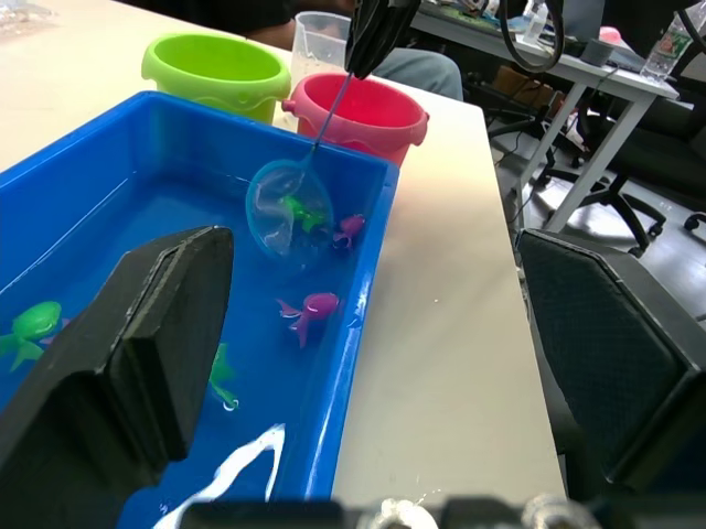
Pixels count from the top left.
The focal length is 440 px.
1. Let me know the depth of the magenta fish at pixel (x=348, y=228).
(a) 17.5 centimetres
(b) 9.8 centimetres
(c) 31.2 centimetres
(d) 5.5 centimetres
c
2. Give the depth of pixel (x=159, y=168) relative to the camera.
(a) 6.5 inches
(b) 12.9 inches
b
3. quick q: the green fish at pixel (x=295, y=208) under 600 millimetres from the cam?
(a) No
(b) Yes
b
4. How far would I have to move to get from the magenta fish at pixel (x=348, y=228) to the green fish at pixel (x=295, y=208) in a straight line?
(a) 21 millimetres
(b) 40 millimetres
b
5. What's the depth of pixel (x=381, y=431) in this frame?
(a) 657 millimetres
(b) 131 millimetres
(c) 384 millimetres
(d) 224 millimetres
d
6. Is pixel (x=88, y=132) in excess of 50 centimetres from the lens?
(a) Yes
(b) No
b
